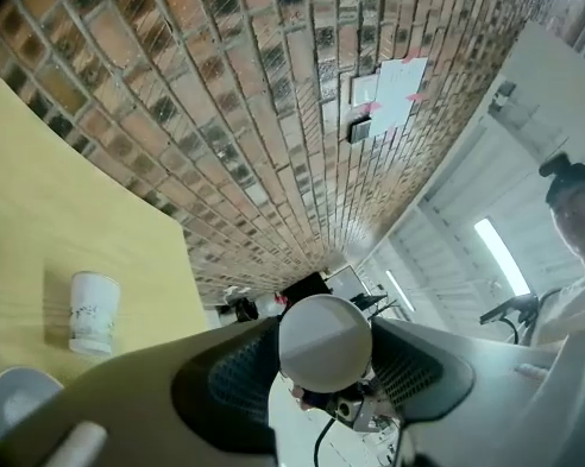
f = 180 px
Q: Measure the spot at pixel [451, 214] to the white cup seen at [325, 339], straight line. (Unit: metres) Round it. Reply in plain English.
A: The direct distance between the spot at pixel [451, 214] and the white cup seen at [325, 339] works out to 2.73 metres.
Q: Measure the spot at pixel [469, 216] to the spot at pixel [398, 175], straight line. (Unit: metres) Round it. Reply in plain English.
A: The direct distance between the spot at pixel [469, 216] and the spot at pixel [398, 175] works out to 1.49 metres.
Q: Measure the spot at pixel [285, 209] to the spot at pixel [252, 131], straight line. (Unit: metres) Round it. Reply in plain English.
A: The direct distance between the spot at pixel [285, 209] and the spot at pixel [252, 131] works out to 0.42 metres.
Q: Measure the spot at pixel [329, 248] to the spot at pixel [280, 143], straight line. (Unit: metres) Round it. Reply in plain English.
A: The direct distance between the spot at pixel [329, 248] and the spot at pixel [280, 143] works out to 1.46 metres.
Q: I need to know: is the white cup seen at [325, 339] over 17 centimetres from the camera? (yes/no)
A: No.
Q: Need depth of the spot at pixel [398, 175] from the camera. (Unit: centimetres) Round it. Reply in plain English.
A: The estimated depth of the spot at pixel [398, 175] from the camera is 105 centimetres.
